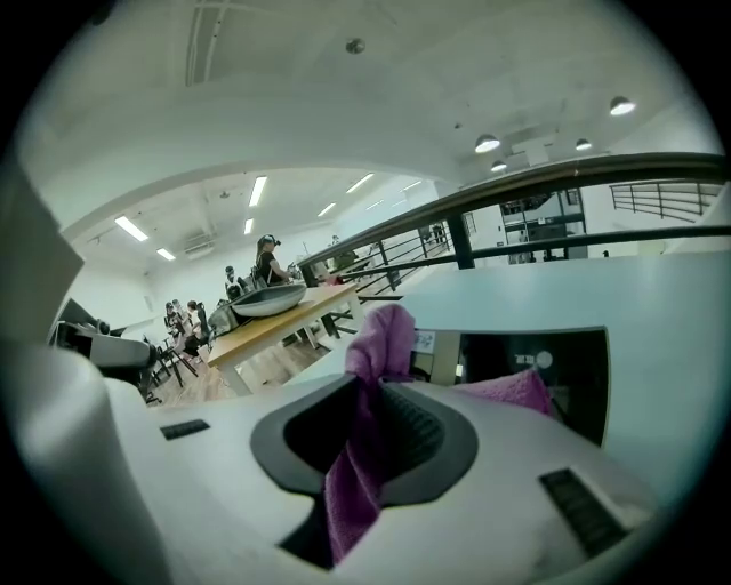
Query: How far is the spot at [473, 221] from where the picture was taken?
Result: Around 5.616 m.
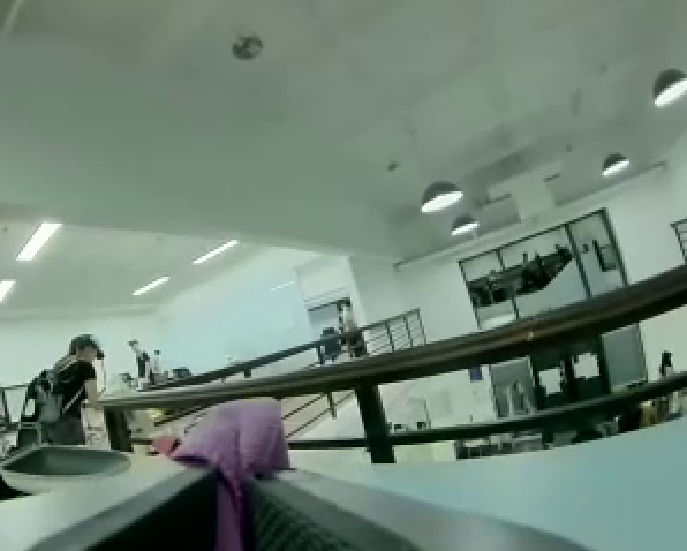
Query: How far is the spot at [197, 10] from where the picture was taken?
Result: Around 2.058 m.
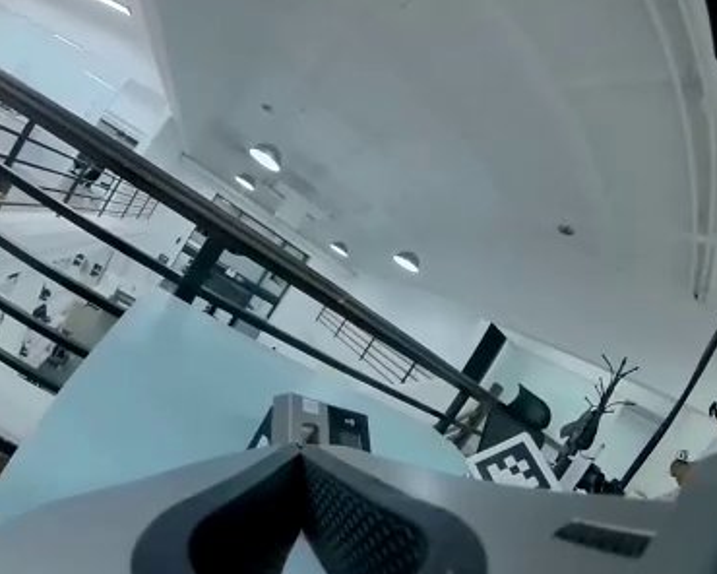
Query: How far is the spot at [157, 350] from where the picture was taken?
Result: Around 0.389 m.
